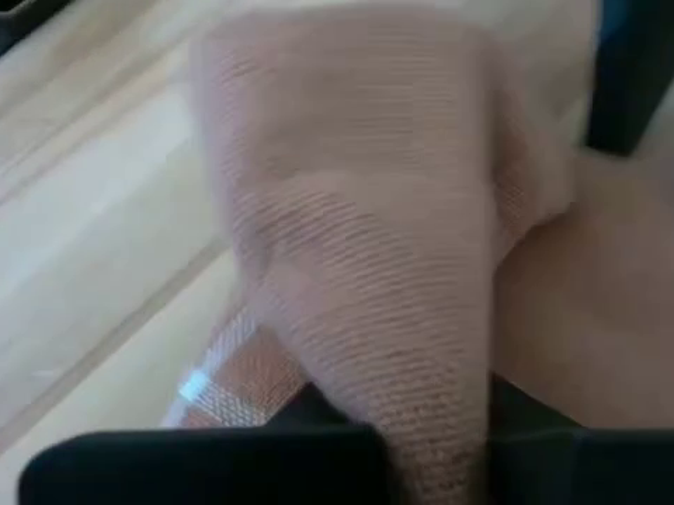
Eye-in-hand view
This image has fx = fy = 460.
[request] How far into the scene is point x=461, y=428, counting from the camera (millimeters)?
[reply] The camera is 60 mm from point x=461, y=428.
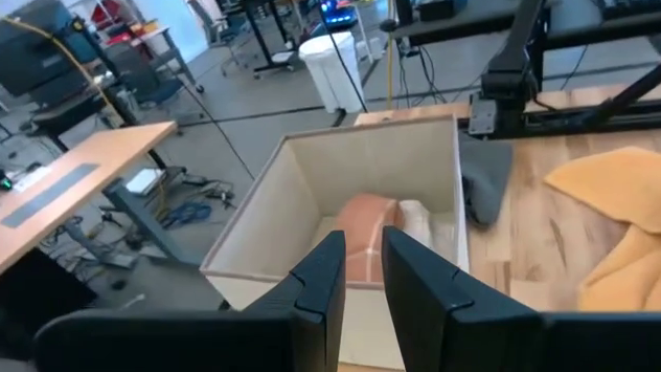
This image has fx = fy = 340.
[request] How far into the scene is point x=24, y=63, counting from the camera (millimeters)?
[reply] The camera is 2120 mm from point x=24, y=63.
